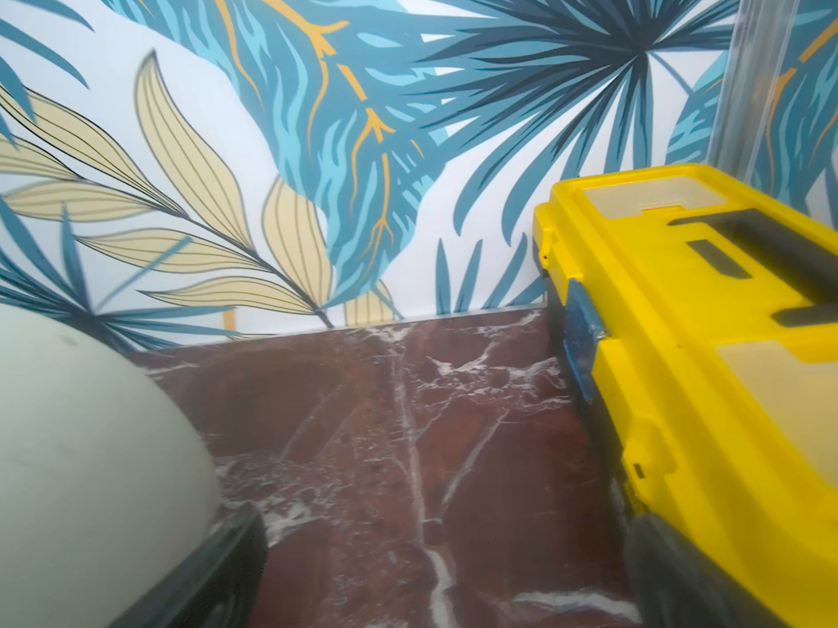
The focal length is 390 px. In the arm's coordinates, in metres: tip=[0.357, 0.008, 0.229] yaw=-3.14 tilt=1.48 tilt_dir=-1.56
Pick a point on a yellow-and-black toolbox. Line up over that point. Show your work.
Yellow-and-black toolbox: pixel (785, 378)
Going straight down, the gripper lands: below the image
Offset right in the image ≈ 0.138 m
Offset up in the image ≈ 0.070 m
Image right, in the arm's axes = (cos(yaw), sin(yaw)) = (cos(-3.14), sin(-3.14)) = (-1.000, -0.002)
Image up, in the arm's axes = (-sin(yaw), cos(yaw)) = (0.002, -1.000)
Move = offset right × image right + offset up × image up = 0.138 × (-1.000, -0.002) + 0.070 × (0.002, -1.000) = (-0.138, -0.070) m
Goal = tip + move = (0.357, 0.008) + (-0.138, -0.070) = (0.219, -0.062) m
Distance to move = √((-0.138)² + (-0.070)²) = 0.155 m
Lined up before moving (within 0.02 m)? 0.155 ≥ 0.02, so no
